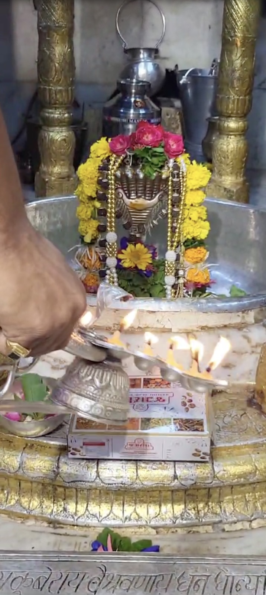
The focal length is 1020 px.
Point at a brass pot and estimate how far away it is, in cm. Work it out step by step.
Pixel: (210, 137)
Opposite edges: (206, 160), (214, 116)
Apparent span = √((214 − 206)² + (160 − 116)²) = 45 px
Actual span ≈ 11.0 cm
Distance from the camera = focal length × actual span ÷ apparent span = 1020 × 11.0 ÷ 45 = 249.3 cm
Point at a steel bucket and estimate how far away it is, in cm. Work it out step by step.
Pixel: (197, 106)
Opposite edges: (196, 160), (197, 68)
Apparent span = √((197 − 196)² + (160 − 68)²) = 92 px
Actual span ≈ 22.9 cm
Distance from the camera = focal length × actual span ÷ apparent span = 1020 × 22.9 ÷ 92 = 253.9 cm
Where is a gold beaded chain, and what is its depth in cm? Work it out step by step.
Pixel: (178, 225)
Opposite edges: (171, 297), (180, 168)
Apparent span = √((180 − 171)² + (297 − 168)²) = 129 px
Actual span ≈ 23.0 cm
Distance from the camera = focal length × actual span ÷ apparent span = 1020 × 23.0 ÷ 129 = 181.9 cm
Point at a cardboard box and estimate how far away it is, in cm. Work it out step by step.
Pixel: (148, 427)
Opposite edges: (67, 441), (209, 416)
Apparent span = √((209 − 67)² + (441 − 416)²) = 144 px
Actual span ≈ 19.3 cm
Distance from the camera = focal length × actual span ÷ apparent span = 1020 × 19.3 ÷ 144 = 136.7 cm
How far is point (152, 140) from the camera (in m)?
1.727
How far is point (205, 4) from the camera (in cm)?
268.4
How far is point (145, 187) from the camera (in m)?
1.751
